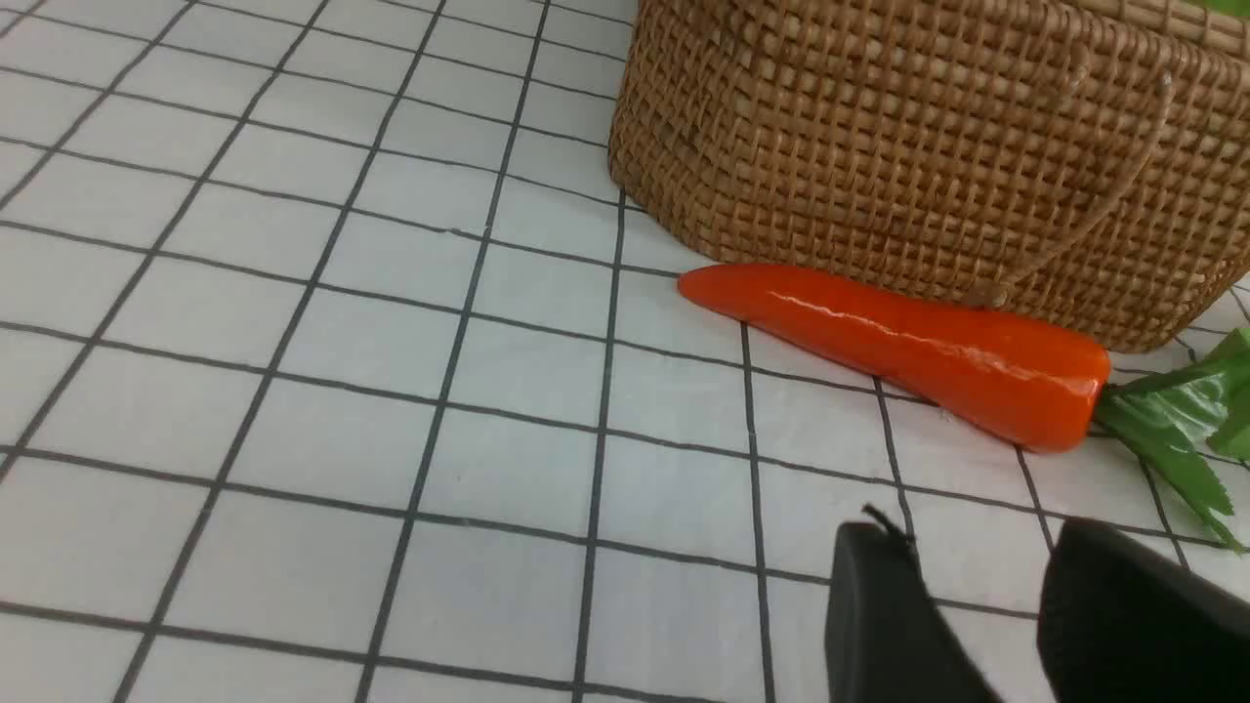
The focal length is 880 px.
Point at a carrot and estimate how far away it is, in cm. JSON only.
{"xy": [909, 346], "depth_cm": 29.6}
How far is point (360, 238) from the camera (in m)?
0.312
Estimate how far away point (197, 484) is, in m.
0.230
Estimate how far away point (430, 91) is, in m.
0.383
